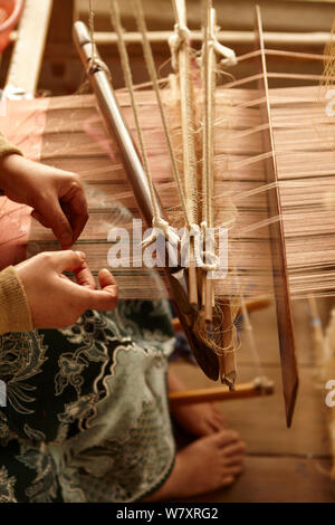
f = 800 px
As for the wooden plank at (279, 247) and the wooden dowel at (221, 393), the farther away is the wooden dowel.
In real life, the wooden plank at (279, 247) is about 0.5 m long.
